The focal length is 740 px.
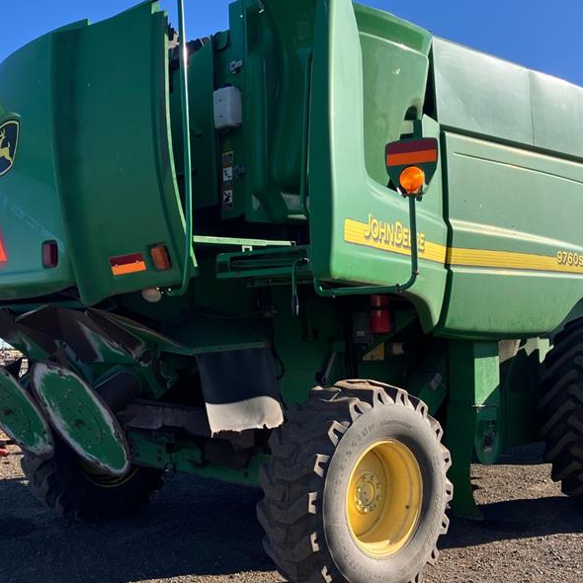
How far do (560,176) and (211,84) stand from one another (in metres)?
2.71

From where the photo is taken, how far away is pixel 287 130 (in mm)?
4172

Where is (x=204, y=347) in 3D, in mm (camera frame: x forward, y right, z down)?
(4046, -473, 302)

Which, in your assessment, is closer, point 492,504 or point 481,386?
point 481,386

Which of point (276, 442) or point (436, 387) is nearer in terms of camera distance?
point (276, 442)

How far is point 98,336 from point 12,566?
1759mm

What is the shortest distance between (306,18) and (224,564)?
3.27m

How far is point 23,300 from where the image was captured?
4.52 m

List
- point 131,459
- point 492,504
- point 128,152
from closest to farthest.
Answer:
point 128,152, point 131,459, point 492,504

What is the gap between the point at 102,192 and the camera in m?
3.82

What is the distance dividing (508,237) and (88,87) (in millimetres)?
2791

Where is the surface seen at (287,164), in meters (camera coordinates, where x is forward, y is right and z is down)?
(4.18, -0.02, -0.71)

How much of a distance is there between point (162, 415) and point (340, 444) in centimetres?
117

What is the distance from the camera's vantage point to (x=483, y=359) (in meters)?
5.05

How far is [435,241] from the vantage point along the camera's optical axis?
441 cm

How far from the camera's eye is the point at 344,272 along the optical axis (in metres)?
3.60

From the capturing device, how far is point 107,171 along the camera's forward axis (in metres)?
3.81

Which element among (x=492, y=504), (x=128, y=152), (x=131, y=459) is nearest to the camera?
(x=128, y=152)

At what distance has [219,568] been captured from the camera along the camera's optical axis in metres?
4.54

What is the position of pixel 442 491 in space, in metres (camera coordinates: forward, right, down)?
(4.19, 0.86, 1.14)

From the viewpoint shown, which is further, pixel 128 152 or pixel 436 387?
pixel 436 387

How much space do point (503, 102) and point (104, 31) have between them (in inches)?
107

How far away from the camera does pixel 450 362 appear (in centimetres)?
514
